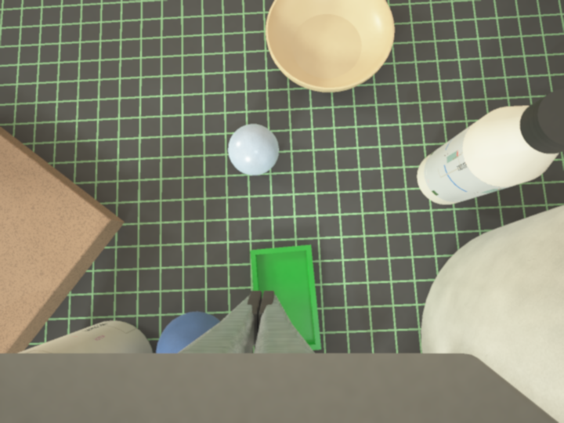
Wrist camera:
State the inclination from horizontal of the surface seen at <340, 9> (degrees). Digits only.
27

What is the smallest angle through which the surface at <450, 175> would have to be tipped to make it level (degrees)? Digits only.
90

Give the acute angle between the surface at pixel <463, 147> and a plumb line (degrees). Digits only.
0

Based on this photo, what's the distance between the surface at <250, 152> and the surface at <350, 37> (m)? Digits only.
0.156

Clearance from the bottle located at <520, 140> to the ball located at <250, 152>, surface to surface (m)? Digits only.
0.125

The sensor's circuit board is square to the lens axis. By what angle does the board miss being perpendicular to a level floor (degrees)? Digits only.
83

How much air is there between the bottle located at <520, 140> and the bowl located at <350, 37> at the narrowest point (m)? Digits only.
0.083

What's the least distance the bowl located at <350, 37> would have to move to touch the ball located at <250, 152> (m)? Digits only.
0.048

